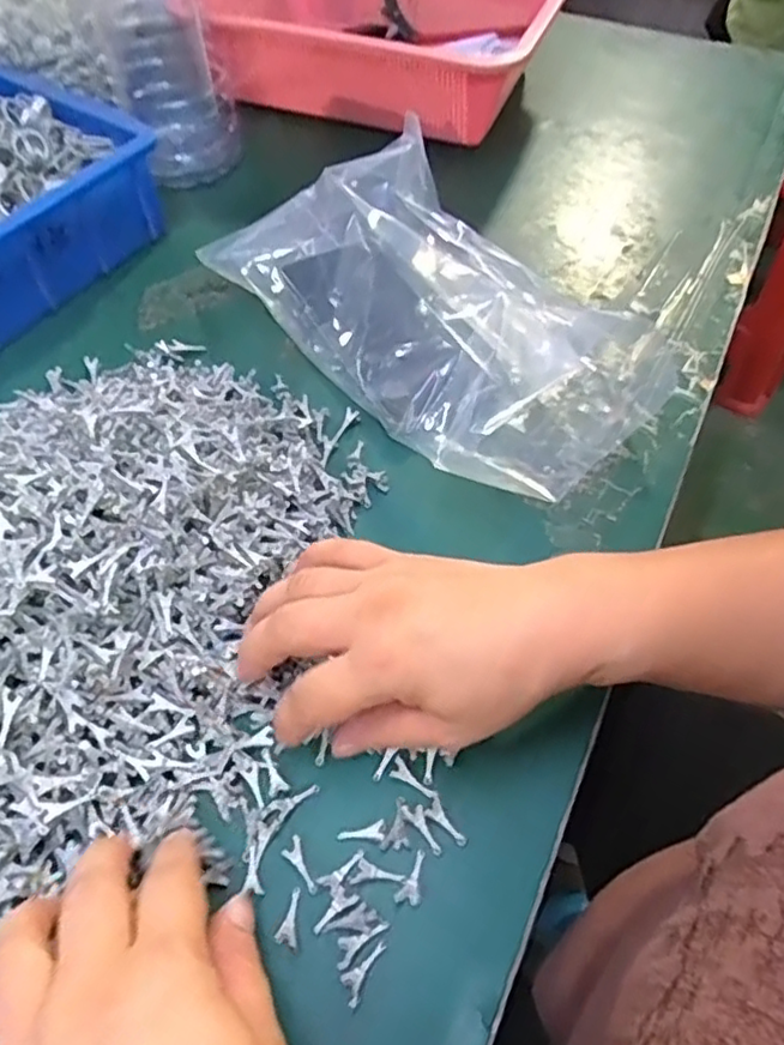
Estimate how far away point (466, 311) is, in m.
0.426
